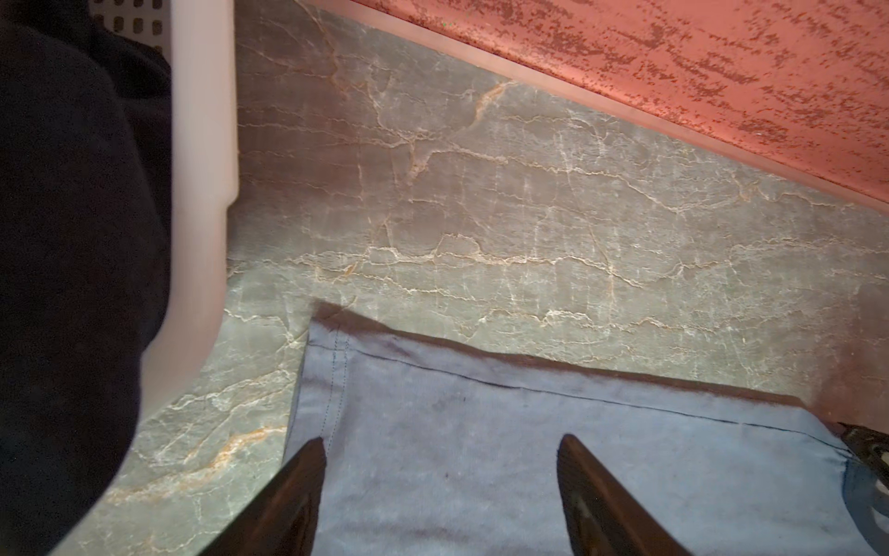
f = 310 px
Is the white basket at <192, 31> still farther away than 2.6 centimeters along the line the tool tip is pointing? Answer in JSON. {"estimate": true}
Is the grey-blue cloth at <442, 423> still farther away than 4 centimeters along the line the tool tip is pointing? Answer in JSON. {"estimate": true}
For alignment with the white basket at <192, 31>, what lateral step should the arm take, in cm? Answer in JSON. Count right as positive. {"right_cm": -7.6}
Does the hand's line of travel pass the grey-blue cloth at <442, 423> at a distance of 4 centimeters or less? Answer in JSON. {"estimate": false}
